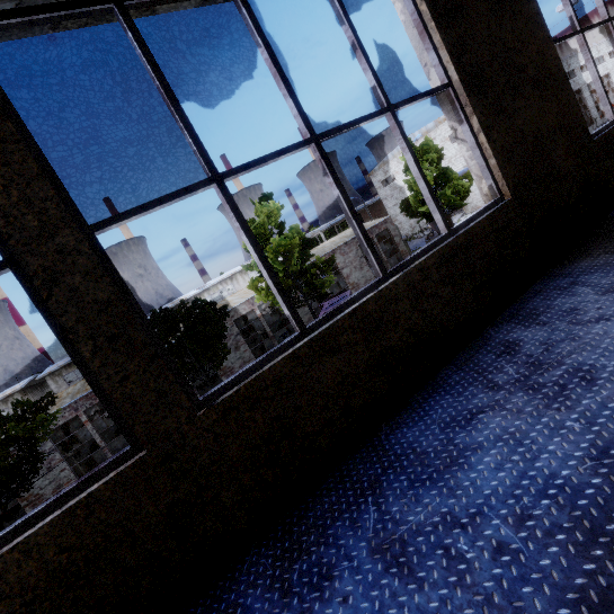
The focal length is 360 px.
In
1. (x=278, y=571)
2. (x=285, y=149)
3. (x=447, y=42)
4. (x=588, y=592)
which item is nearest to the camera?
(x=588, y=592)

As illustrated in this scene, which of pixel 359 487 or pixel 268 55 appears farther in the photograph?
pixel 268 55

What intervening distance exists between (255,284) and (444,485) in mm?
18392

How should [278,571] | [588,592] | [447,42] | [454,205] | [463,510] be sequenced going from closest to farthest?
[588,592], [463,510], [278,571], [447,42], [454,205]

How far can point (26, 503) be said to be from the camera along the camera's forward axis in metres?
18.4

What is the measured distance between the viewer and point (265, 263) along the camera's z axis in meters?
2.64

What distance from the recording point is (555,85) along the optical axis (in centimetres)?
446

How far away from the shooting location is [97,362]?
2.05 m

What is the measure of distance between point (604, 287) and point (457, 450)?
82.2 inches

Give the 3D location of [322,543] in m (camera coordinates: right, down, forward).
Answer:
(0.09, 1.35, 2.04)

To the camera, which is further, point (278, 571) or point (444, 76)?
point (444, 76)

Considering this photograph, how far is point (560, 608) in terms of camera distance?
124 cm

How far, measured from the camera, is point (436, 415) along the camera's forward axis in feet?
8.61

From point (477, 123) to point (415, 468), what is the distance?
11.3 feet

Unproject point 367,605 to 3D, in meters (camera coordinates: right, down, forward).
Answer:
(0.27, 1.32, 1.58)

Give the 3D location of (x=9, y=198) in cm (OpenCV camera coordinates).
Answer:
(-163, -59, 195)

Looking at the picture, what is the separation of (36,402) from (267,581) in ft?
61.6

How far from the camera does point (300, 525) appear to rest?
7.45ft

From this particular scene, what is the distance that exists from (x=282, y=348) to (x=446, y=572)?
1.58 m

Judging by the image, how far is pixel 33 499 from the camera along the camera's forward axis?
18.5 m

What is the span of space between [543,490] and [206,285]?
157 feet

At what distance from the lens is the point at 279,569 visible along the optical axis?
6.63 ft

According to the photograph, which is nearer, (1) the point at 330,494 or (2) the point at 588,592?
(2) the point at 588,592
